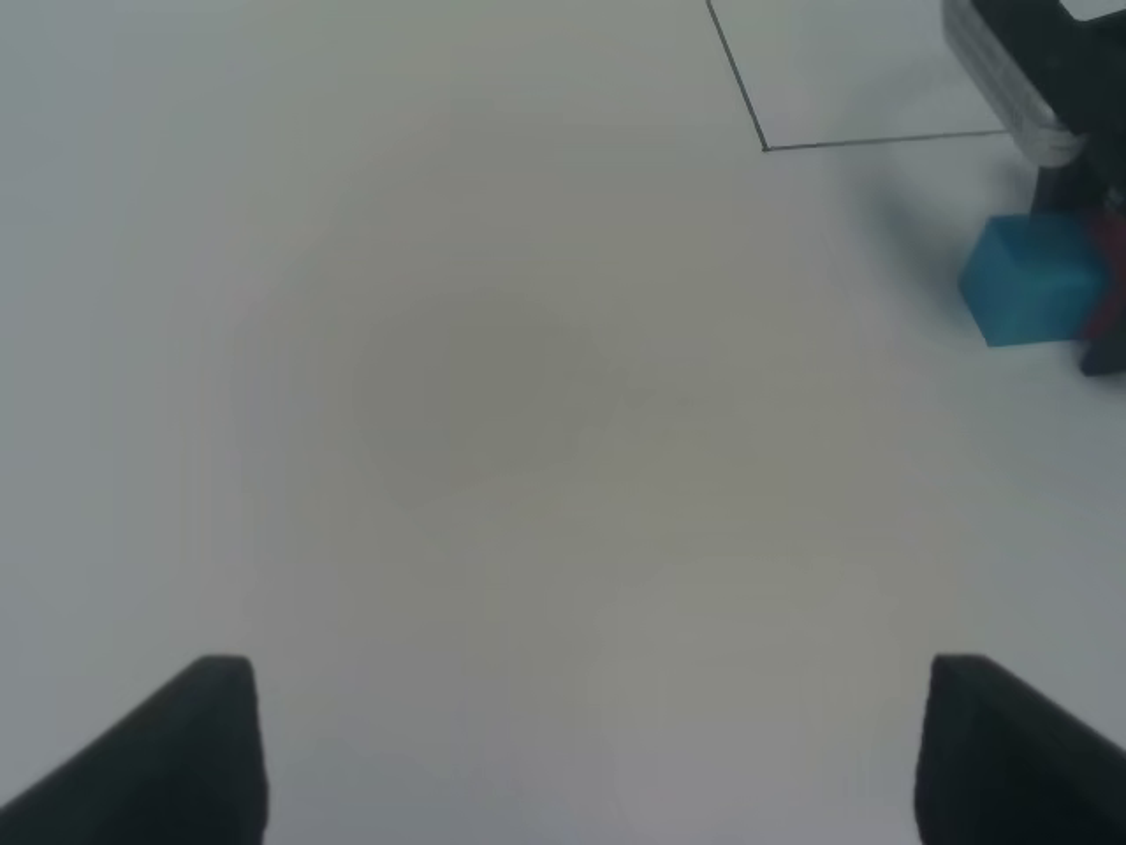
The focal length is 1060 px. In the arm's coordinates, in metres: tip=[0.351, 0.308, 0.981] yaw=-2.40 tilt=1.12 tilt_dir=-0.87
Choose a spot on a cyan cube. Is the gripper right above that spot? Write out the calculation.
Cyan cube: pixel (1030, 284)
Where the gripper would land: below the picture
Gap right in the picture ≈ 0.196 m
Gap up in the picture ≈ 0.269 m
Picture right, in the arm's axes = (cos(yaw), sin(yaw)) = (cos(-2.40), sin(-2.40)) = (-0.737, -0.675)
Picture up, in the arm's axes = (-sin(yaw), cos(yaw)) = (0.675, -0.737)
Move = gap right × picture right + gap up × picture up = 0.196 × (-0.737, -0.675) + 0.269 × (0.675, -0.737) = (0.037, -0.331) m
Goal = tip + move = (0.351, 0.308) + (0.037, -0.331) = (0.388, -0.023) m
Length of the move = √(0.037² + (-0.331)²) = 0.333 m
Lined up (within 0.02 m)? 0.333 ≥ 0.02, so no
